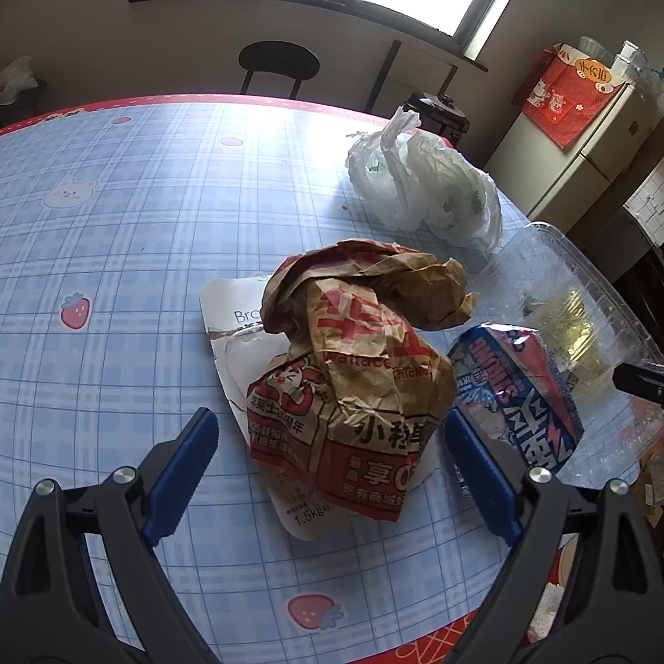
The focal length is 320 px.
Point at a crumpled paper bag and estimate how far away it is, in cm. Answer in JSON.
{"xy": [358, 368], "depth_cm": 11.8}
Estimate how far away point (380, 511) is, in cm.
10.5
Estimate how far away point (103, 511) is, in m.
0.050
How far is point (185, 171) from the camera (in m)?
0.257
